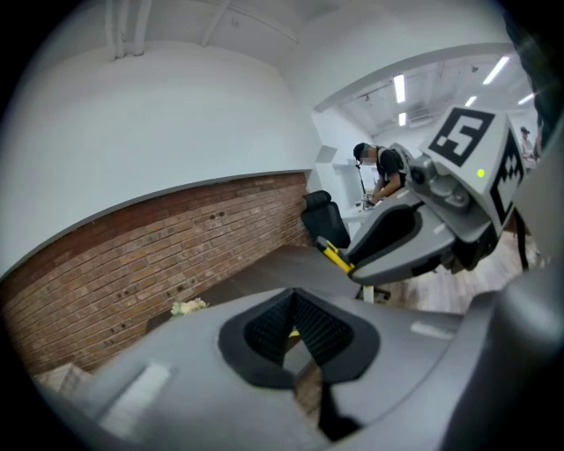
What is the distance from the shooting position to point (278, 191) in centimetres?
126.5

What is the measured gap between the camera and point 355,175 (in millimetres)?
2581

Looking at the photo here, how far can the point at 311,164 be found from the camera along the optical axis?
143.1 cm

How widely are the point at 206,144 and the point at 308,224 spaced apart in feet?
3.30

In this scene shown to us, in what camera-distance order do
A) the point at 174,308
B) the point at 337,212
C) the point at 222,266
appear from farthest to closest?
the point at 337,212, the point at 222,266, the point at 174,308

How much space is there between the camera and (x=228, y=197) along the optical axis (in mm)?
944

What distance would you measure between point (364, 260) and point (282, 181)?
1.28 m

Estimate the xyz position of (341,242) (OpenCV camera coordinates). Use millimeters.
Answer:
(561, 201, 1296)

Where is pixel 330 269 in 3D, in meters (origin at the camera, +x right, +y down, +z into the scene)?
(0.229, 0.244, 0.663)

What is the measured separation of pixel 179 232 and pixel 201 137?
24.68 inches

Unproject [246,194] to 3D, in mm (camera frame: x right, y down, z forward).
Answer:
(-329, -236, 1041)

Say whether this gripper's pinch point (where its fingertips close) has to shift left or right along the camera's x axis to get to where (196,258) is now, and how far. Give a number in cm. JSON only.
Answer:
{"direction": "left", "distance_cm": 60.3}

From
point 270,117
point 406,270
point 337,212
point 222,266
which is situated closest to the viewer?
point 406,270

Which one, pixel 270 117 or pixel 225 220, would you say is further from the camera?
pixel 270 117

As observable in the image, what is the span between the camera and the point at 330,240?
124.4cm

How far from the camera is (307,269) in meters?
0.73

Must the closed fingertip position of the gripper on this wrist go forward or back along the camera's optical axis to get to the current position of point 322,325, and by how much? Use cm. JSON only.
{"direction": "back", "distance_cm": 4.0}

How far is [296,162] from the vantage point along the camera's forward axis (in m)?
1.27

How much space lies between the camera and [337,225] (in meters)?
1.34

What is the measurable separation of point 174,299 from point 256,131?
1375 mm

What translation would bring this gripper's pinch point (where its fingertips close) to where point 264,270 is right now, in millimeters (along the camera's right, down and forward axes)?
(-152, 261, 727)

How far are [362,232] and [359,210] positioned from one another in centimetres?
167.8

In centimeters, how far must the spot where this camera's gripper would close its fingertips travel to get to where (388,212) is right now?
12.8

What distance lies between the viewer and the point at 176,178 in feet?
1.99

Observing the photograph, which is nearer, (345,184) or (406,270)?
(406,270)

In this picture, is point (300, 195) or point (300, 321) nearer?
point (300, 321)

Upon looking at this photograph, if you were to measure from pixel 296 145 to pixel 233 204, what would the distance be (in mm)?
913
